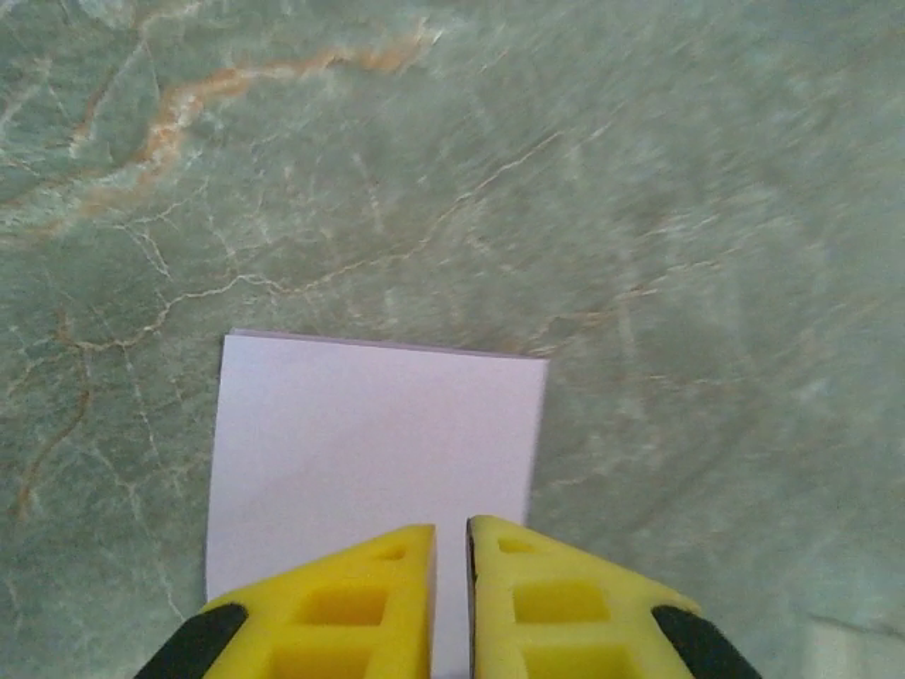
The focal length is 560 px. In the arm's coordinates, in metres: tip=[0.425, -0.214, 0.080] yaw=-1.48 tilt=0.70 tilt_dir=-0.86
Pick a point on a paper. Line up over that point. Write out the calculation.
Paper: at (347, 442)
Where the gripper would land: (314, 458)
Gap right in the picture ≈ 0.009 m
Gap up in the picture ≈ 0.003 m
Picture right, in the arm's axes = (cos(yaw), sin(yaw)) = (cos(-1.48), sin(-1.48)) = (0.091, -0.996)
Picture up, in the arm's axes = (-sin(yaw), cos(yaw)) = (0.996, 0.091)
Move = gap right · picture right + gap up · picture up = 0.009 · (0.091, -0.996) + 0.003 · (0.996, 0.091) = (0.004, -0.009) m
Target = tip + move = (0.425, -0.214) + (0.004, -0.009) = (0.429, -0.223) m
Length of the move = √(0.004² + (-0.009)²) = 0.010 m
Lined up to begin with (within 0.02 m)? 0.010 < 0.02, so yes
